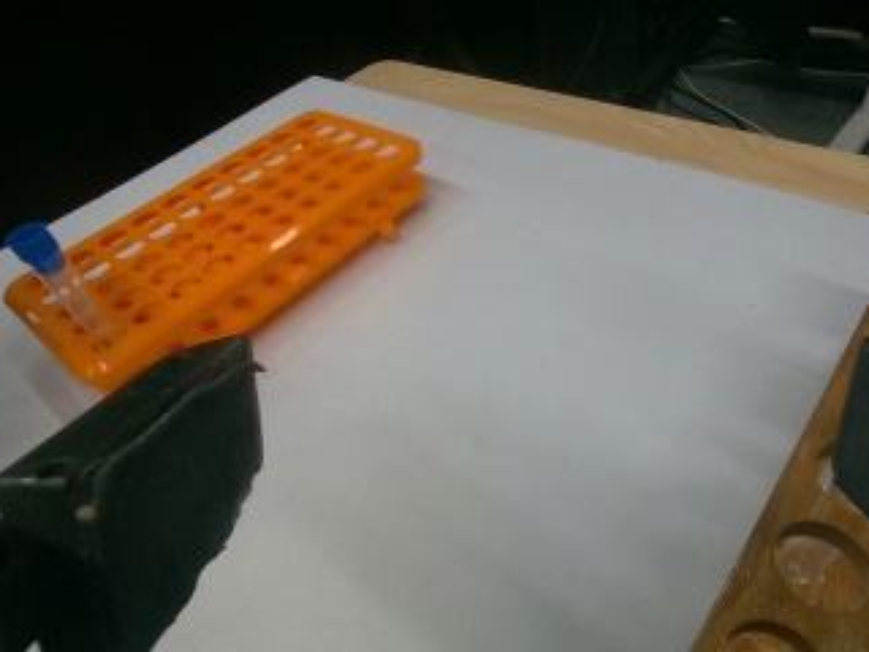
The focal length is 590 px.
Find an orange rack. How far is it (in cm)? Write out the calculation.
Position in the image: (237, 229)
Opposite edges: (52, 352), (416, 141)
Size in the image = √((416 − 52)² + (352 − 141)²) = 421 px
True size ≈ 24.3 cm
Distance from the camera = focal length × true size ÷ size in the image = 590 × 24.3 ÷ 421 = 34.1 cm
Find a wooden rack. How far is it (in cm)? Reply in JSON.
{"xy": [845, 544], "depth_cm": 14.8}
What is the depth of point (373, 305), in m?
0.362
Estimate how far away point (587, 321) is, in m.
0.328
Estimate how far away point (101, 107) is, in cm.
85.8
